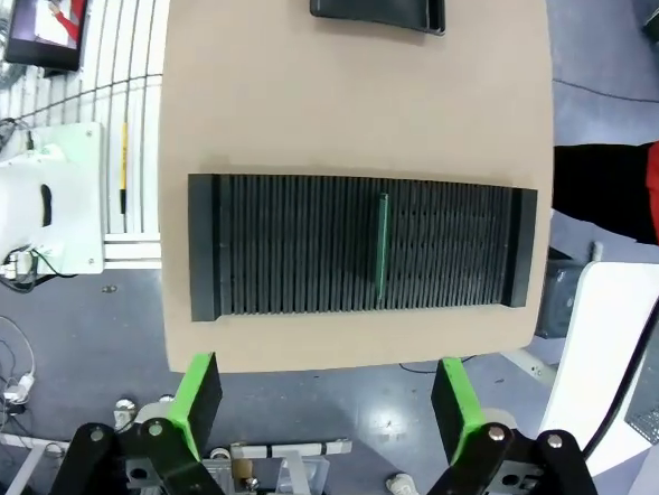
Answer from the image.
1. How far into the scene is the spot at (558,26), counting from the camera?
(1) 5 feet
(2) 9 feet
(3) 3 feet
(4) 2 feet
1
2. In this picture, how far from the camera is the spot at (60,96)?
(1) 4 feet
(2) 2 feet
2
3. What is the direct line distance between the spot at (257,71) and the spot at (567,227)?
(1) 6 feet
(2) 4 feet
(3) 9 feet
1
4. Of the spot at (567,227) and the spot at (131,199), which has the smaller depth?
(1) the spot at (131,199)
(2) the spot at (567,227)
1
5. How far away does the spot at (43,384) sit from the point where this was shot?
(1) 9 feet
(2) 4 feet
2
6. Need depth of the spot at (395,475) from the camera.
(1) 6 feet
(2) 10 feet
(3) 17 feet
1
